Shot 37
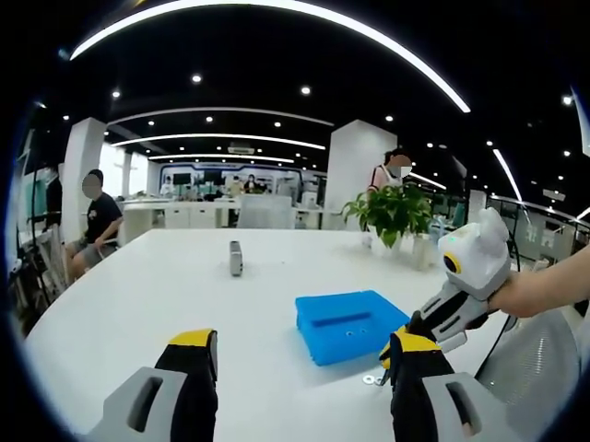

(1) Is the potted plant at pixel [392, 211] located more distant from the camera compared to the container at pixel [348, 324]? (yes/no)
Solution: yes
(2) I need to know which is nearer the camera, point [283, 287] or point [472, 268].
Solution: point [472, 268]
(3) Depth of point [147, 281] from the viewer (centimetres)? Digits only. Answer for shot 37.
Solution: 37.0
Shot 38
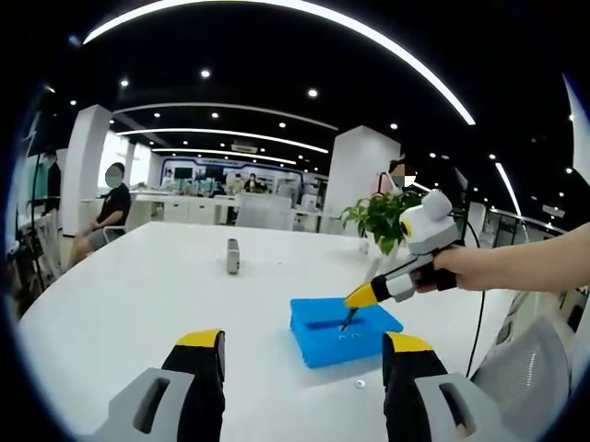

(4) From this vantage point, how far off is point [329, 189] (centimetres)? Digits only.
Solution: 380.1
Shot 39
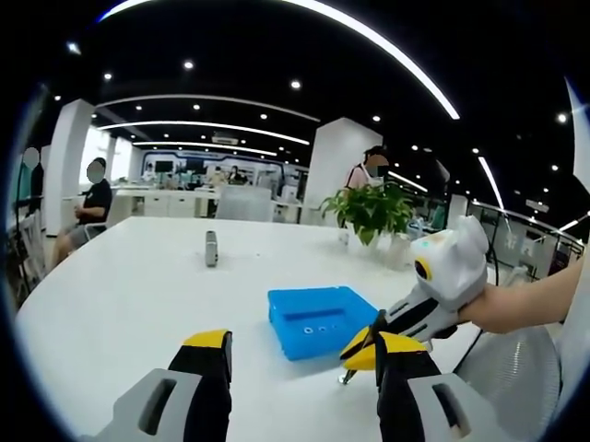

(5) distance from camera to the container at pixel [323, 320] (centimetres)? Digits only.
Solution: 34.1
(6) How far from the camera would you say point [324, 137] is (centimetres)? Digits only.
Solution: 343.7
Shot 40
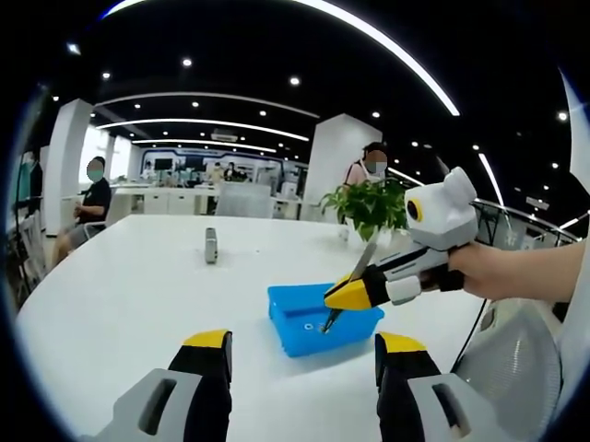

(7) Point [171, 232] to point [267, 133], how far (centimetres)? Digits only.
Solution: 482.8
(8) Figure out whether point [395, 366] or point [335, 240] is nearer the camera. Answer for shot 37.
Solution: point [395, 366]
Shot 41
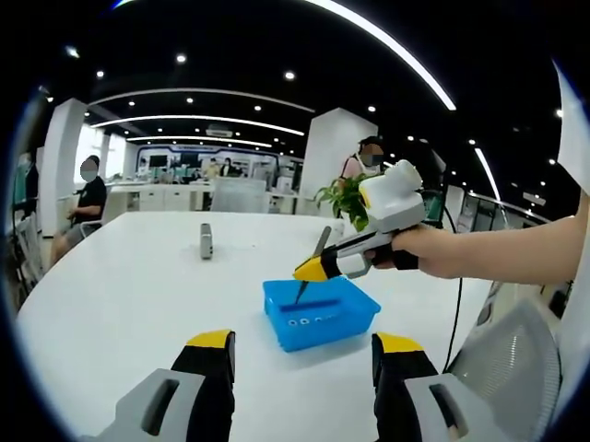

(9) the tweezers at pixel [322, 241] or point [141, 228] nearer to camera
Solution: tweezers at pixel [322, 241]
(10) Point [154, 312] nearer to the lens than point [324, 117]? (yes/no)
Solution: yes
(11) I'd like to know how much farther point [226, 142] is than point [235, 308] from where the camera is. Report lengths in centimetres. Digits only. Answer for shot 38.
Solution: 432.2
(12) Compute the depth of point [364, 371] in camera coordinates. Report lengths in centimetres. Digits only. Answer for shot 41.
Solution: 21.7
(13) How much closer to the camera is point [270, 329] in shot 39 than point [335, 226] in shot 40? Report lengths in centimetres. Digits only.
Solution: 101.8
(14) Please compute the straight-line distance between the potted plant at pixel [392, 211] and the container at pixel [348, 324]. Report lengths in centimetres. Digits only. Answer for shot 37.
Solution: 49.1
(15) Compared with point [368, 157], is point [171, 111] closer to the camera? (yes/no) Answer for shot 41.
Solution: no
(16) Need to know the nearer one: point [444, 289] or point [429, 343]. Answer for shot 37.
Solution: point [429, 343]
